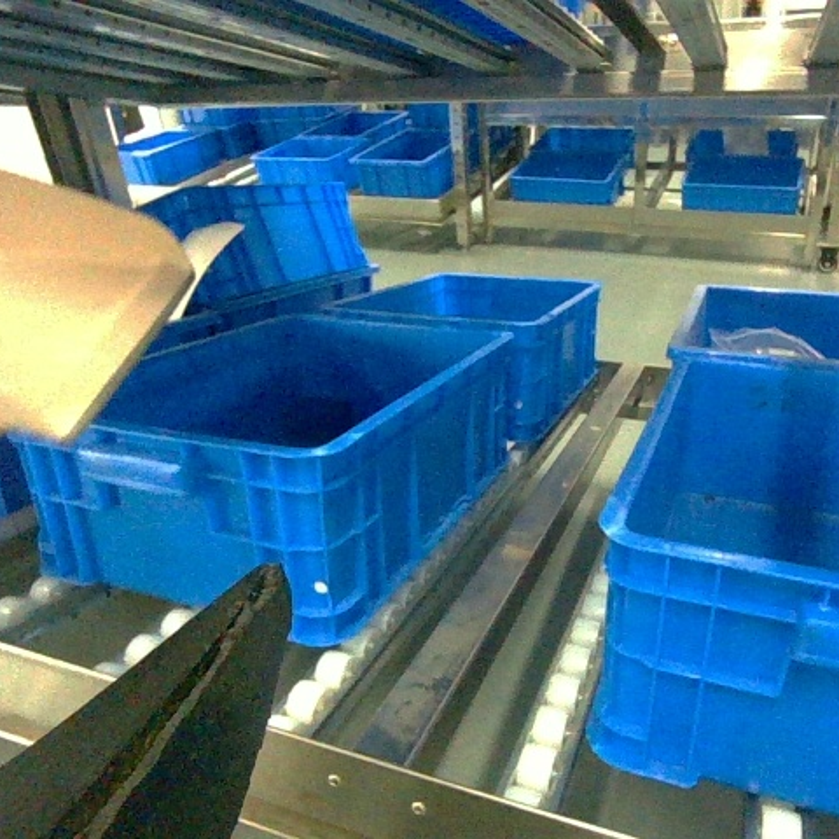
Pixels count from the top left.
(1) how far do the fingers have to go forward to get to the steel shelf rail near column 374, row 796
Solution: about 17.7 cm
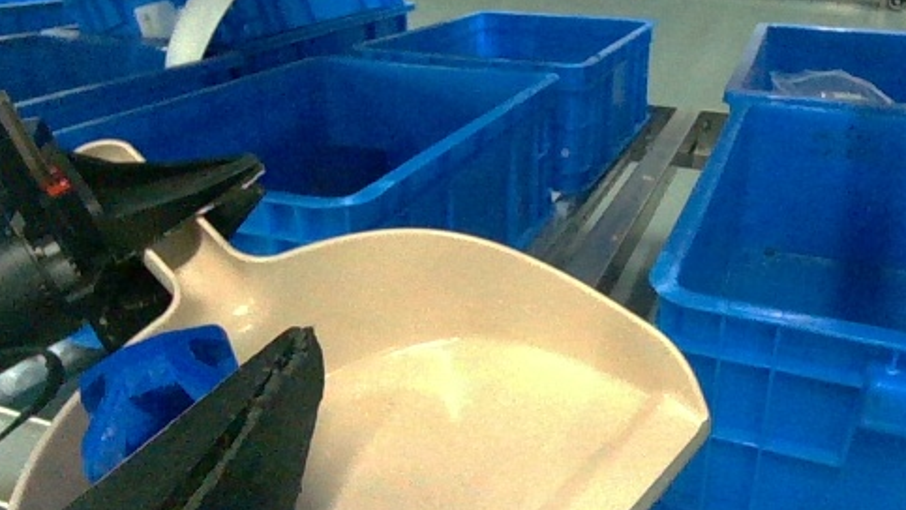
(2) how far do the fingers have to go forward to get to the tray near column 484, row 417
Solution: about 14.6 cm
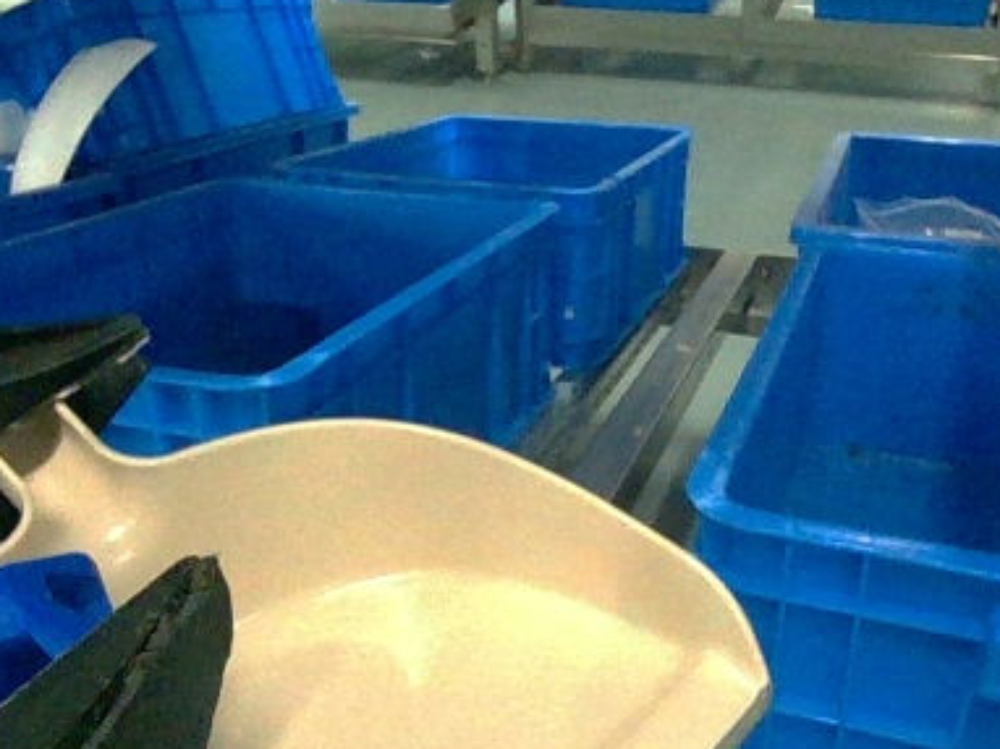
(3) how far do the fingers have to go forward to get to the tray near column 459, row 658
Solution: about 15.4 cm
